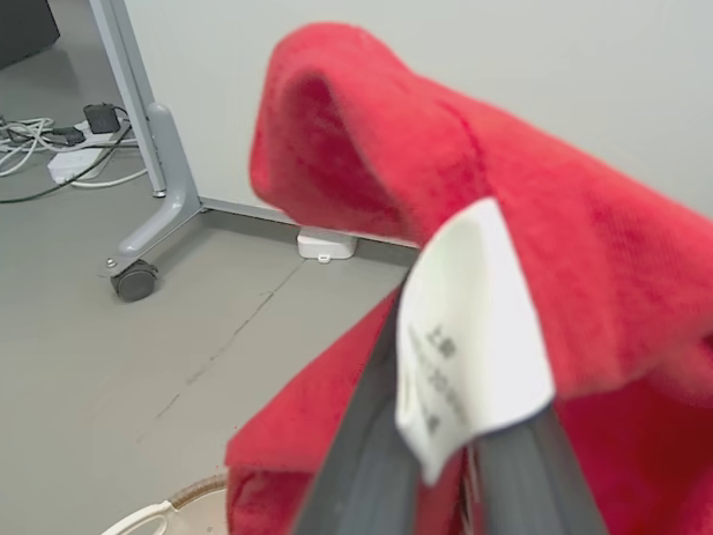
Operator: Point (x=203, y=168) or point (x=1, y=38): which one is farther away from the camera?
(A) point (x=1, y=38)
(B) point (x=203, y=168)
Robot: A
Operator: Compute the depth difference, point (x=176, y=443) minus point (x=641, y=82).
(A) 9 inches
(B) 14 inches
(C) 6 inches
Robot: C
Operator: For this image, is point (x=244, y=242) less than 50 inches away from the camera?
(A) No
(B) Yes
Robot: B
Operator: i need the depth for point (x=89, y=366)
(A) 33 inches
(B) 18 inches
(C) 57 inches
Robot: A
